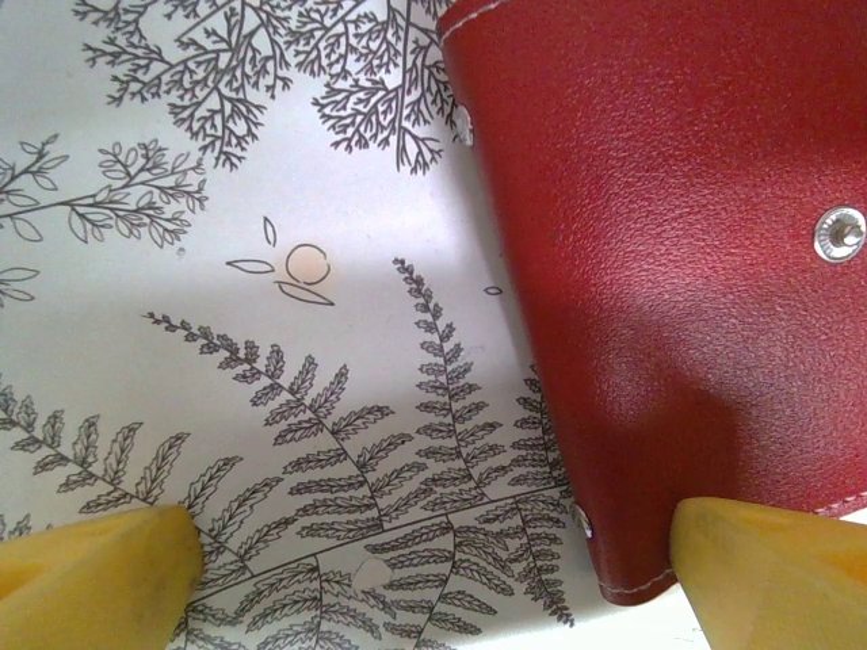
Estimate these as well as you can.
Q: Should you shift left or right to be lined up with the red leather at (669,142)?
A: Right.
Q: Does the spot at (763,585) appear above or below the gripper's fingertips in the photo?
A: Below.
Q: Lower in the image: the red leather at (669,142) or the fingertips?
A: The fingertips.
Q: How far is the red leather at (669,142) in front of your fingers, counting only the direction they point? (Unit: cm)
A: 1.5 cm.
